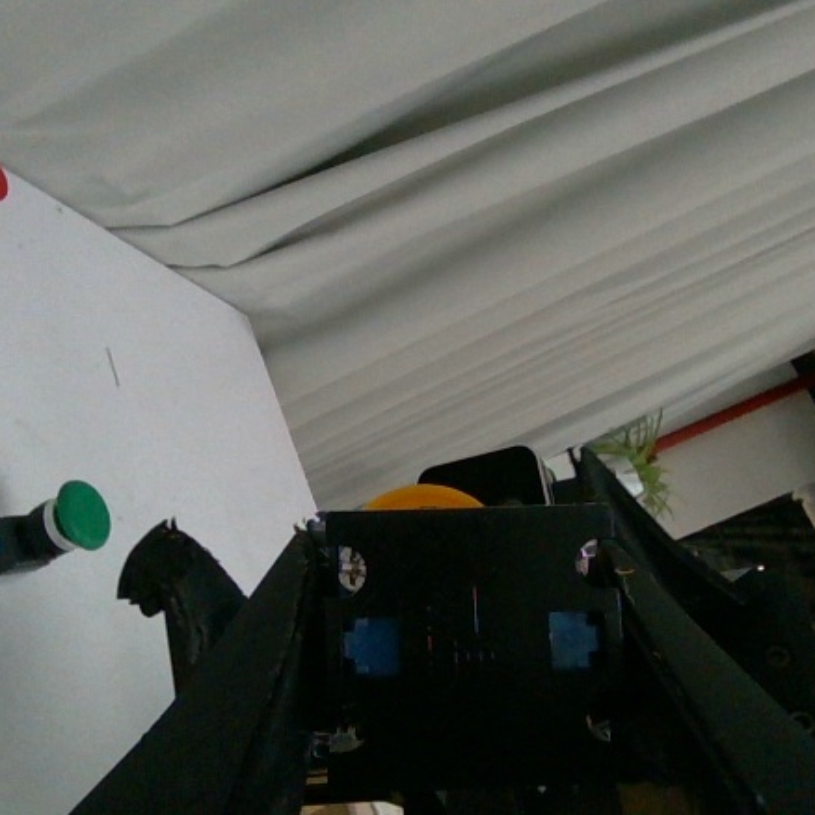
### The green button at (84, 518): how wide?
0.035 m

